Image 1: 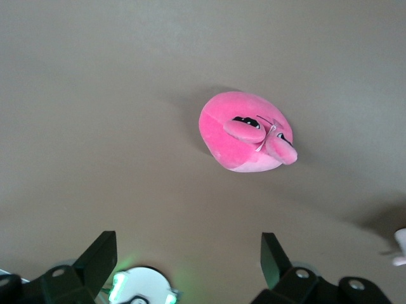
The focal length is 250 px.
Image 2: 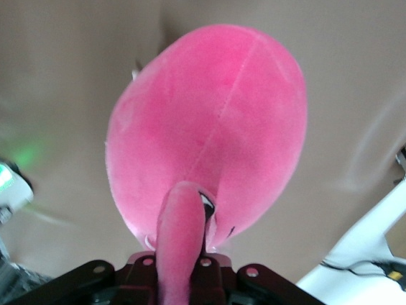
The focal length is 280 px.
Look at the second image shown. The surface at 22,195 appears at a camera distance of 80.9 cm.
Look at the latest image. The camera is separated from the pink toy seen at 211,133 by 18.1 cm.
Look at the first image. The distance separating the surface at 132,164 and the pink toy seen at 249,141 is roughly 31.9 cm.
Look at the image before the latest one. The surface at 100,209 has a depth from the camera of 61.9 cm.
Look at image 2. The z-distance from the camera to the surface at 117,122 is 20.9 cm.
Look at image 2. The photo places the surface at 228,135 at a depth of 18.1 cm.
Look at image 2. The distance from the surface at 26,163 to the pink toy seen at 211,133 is 81.9 cm.
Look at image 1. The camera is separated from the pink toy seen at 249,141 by 34.9 cm.
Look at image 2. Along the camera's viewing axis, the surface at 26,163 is 80.9 cm out.
